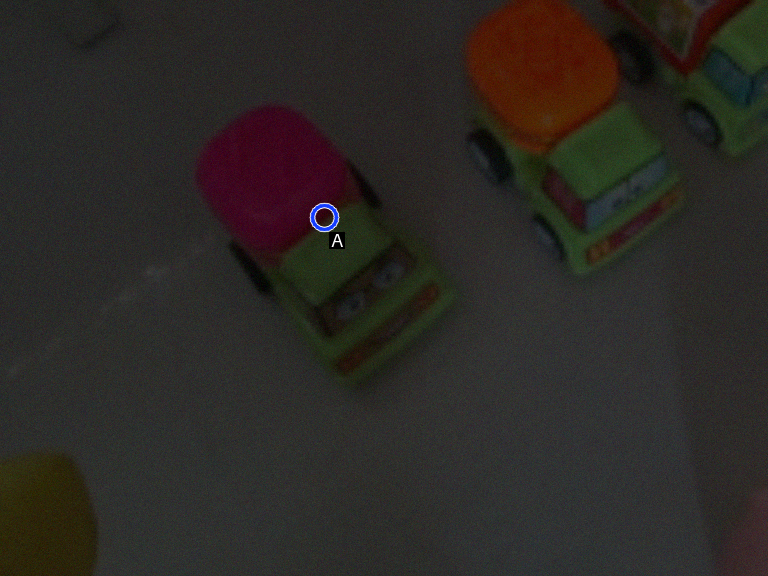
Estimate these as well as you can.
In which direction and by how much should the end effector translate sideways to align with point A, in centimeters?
3.6cm to the left
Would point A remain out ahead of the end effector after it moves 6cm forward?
yes
